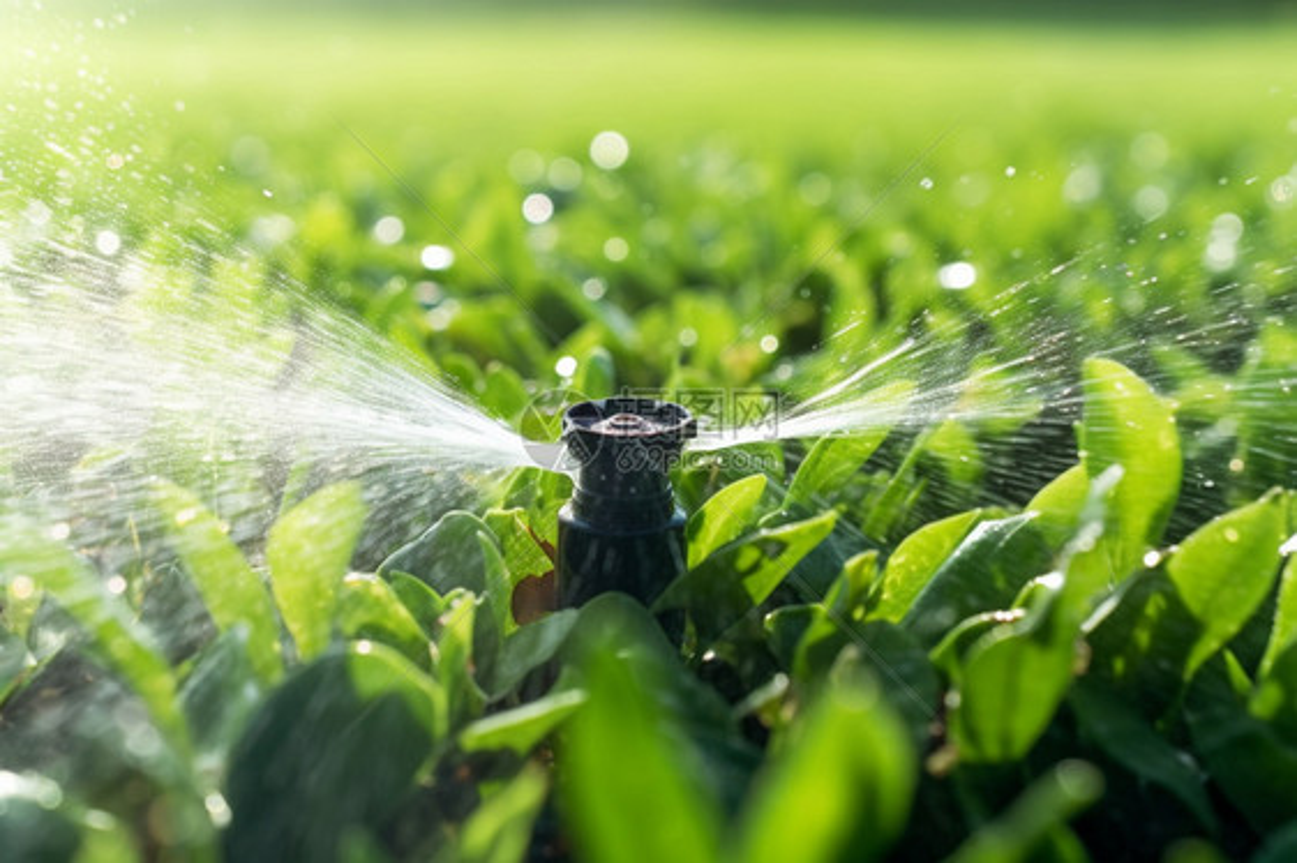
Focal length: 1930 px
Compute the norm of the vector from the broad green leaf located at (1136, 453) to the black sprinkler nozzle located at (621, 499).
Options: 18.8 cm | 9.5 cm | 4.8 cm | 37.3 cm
18.8 cm
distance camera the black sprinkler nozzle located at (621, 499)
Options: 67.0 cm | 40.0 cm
67.0 cm
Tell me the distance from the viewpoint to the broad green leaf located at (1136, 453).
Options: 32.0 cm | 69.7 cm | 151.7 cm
69.7 cm
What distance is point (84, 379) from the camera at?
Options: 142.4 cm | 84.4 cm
84.4 cm
